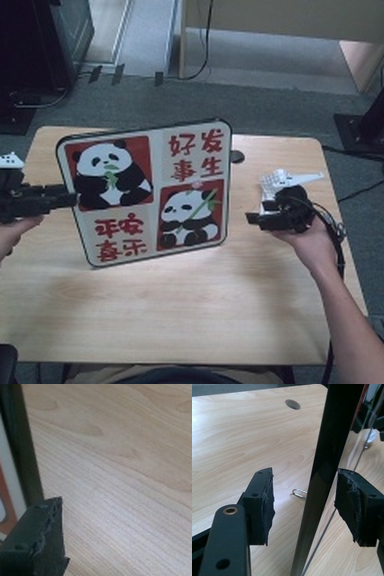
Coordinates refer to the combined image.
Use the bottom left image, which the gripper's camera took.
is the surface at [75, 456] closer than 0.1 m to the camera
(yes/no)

no

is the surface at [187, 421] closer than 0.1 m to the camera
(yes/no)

no

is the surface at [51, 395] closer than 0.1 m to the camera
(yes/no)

no

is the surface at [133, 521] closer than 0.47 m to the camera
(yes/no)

yes

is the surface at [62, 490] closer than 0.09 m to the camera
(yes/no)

no

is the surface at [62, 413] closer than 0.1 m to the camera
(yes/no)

no

